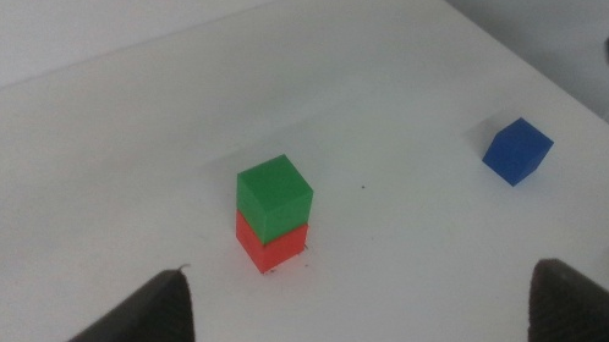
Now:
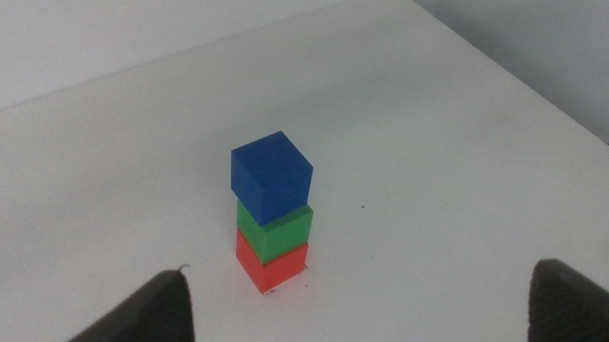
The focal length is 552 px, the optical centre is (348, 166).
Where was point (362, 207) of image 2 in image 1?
[363, 187]
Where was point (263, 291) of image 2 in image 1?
[263, 271]
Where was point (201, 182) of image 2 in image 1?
[200, 162]
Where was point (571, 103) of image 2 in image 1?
[574, 82]
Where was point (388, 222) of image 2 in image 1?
[388, 203]
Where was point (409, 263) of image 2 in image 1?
[409, 244]
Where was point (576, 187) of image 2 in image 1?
[578, 168]
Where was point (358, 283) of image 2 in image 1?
[359, 264]
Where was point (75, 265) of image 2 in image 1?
[75, 245]
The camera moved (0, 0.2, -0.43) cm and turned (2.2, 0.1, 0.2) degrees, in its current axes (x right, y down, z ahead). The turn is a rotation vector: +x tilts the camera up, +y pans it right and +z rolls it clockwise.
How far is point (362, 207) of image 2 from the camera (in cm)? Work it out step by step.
In image 1: (363, 187)
Lens distortion: small
With the camera's turn undone = (363, 187) rotated by (-2.2, -0.1, -0.2) degrees = (362, 208)
Parallax in y = 208 - 207 = 1 px, too small to triangulate
Depth ≈ 62.1 cm
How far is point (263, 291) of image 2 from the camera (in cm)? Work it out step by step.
In image 1: (263, 271)
Lens distortion: small
With the camera's turn undone = (263, 271) rotated by (-2.2, -0.1, -0.2) degrees = (262, 293)
Parallax in y = 293 - 291 = 2 px, too small to triangulate
Depth ≈ 53.7 cm
